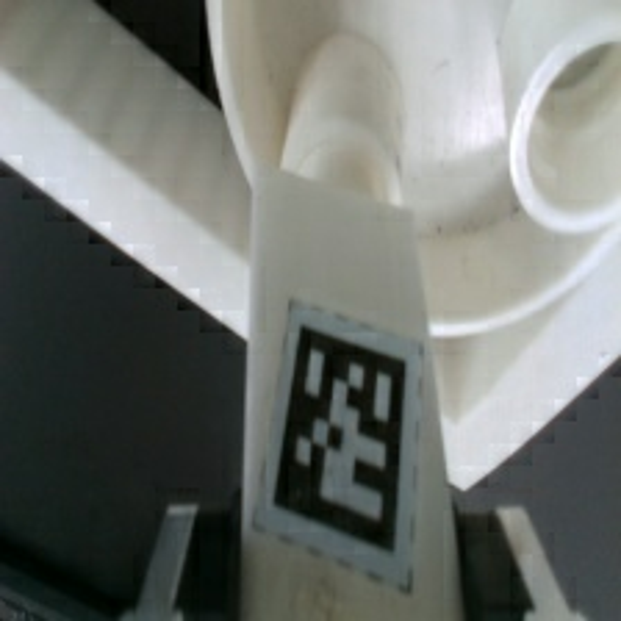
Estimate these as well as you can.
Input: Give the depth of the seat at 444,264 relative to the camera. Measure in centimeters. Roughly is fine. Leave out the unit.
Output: 14
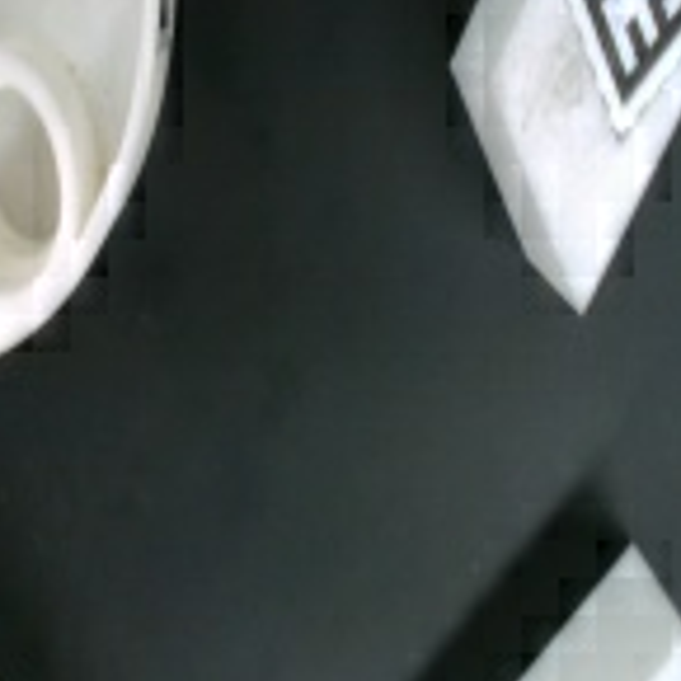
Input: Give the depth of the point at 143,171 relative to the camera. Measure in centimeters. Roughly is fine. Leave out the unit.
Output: 18
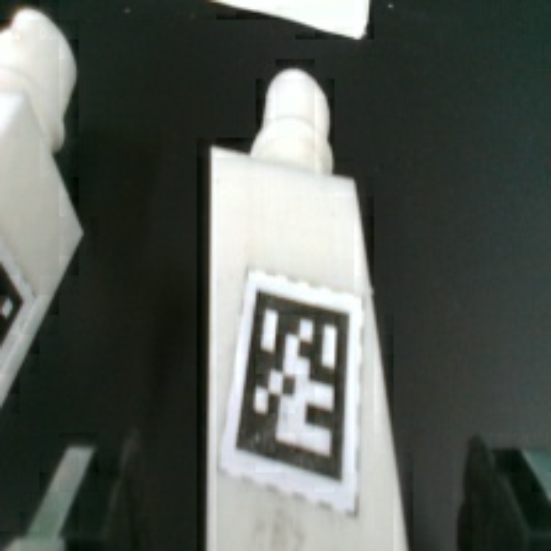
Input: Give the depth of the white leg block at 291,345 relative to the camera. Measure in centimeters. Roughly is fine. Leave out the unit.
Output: 8
